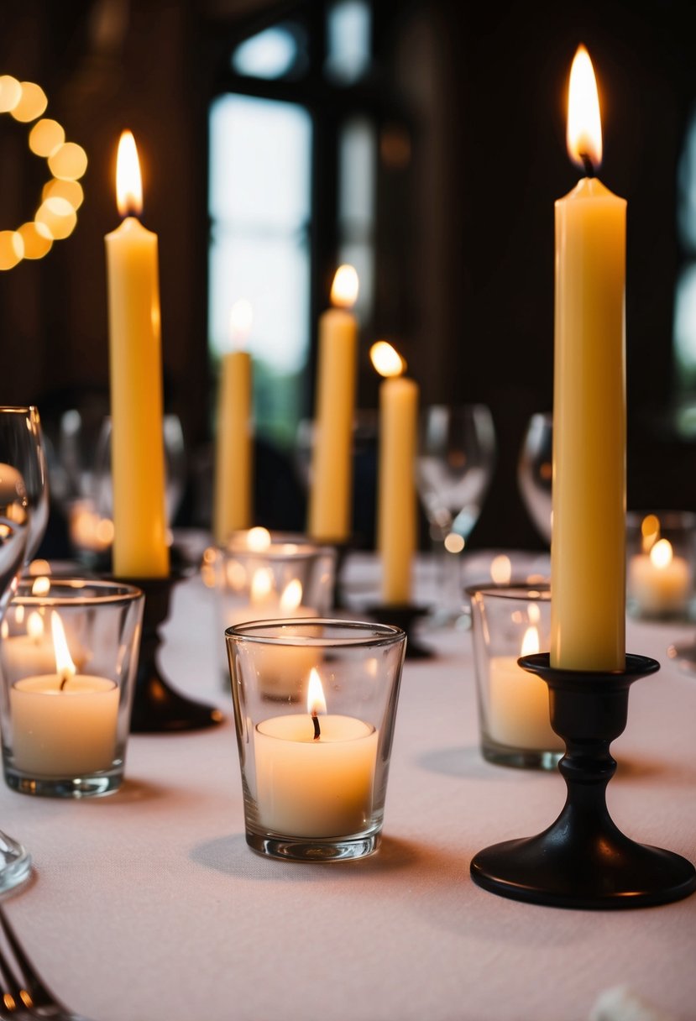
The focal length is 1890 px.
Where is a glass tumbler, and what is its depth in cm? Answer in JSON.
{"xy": [316, 732], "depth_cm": 68.7}
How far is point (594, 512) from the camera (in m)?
0.646
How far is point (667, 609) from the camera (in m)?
1.222
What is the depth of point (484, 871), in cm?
65.8
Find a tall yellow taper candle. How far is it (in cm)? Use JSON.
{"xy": [586, 405], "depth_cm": 64.5}
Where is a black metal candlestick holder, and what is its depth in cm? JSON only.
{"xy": [151, 678], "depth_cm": 88.2}
